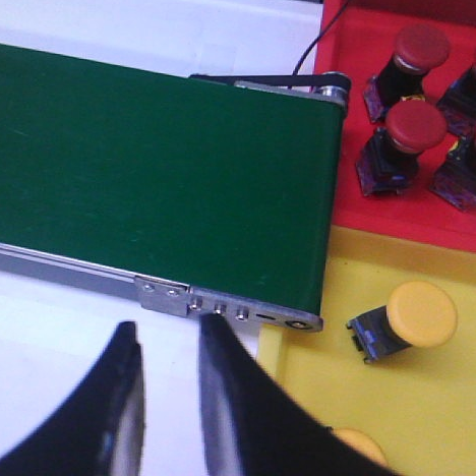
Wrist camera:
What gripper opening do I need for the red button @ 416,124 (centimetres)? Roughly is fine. I'd put it at 4 centimeters.
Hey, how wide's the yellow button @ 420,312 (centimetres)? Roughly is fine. roughly 4 centimeters
